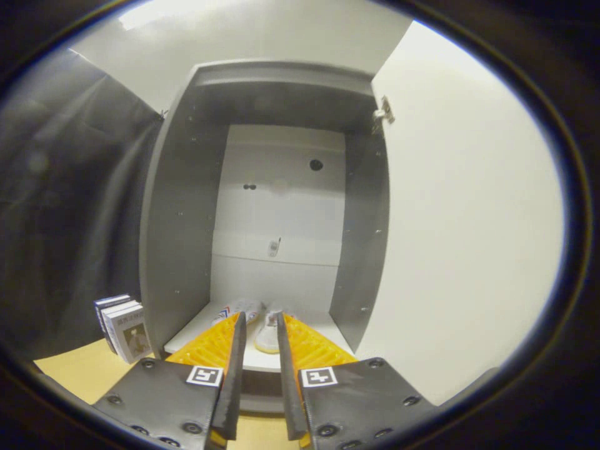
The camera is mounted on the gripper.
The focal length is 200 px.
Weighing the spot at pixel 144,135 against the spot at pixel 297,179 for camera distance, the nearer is the spot at pixel 297,179.
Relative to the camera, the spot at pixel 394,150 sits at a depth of 25.7 centimeters.
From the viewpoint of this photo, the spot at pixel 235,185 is 48.0 centimeters away.
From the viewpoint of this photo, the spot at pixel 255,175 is 48.7 centimeters away.
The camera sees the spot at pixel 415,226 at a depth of 21.3 centimeters.
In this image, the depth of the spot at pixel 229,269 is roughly 49.8 centimeters.
